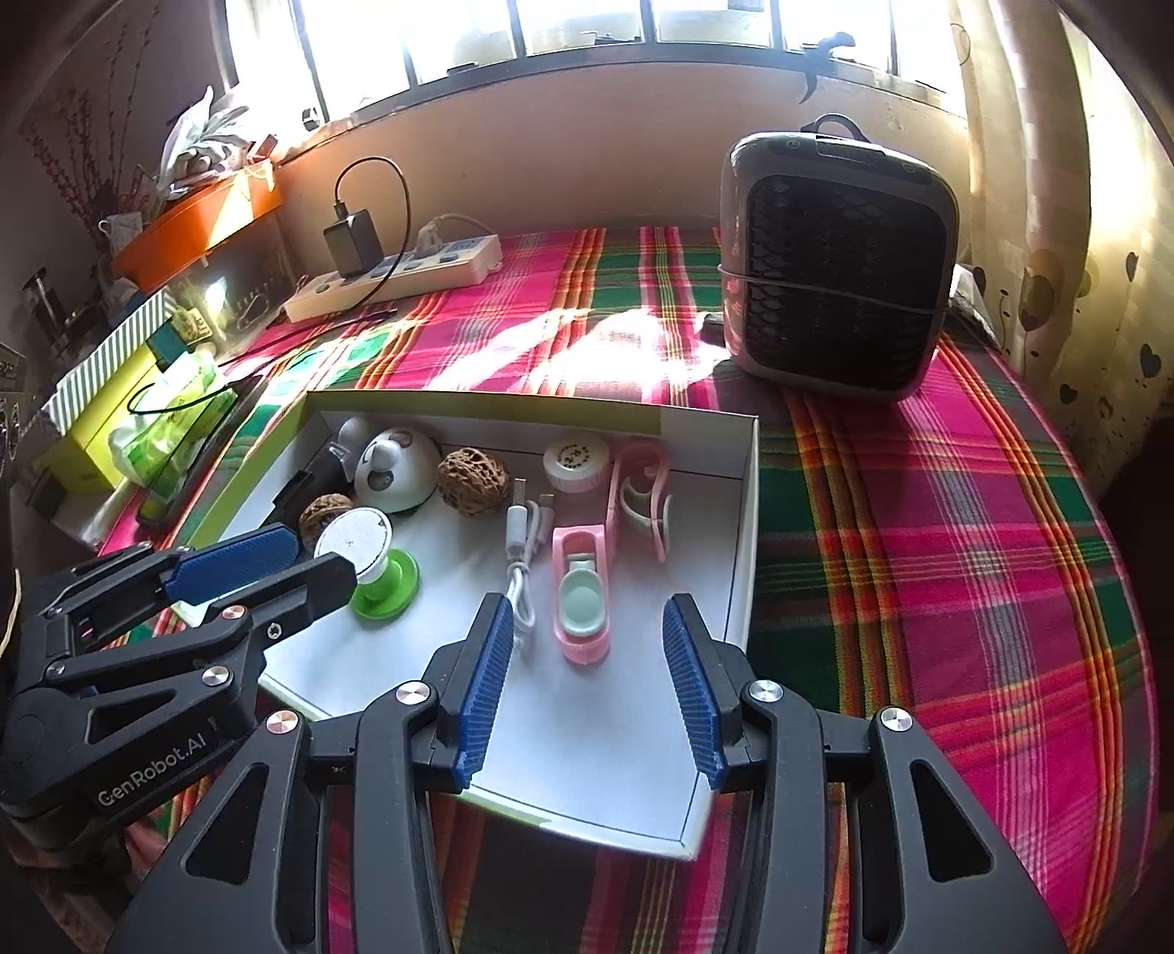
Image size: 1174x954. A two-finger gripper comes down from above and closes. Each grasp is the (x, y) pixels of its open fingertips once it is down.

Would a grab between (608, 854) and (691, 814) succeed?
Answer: No

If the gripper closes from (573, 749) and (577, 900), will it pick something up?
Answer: Yes

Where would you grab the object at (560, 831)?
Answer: [[597, 782], [597, 877]]

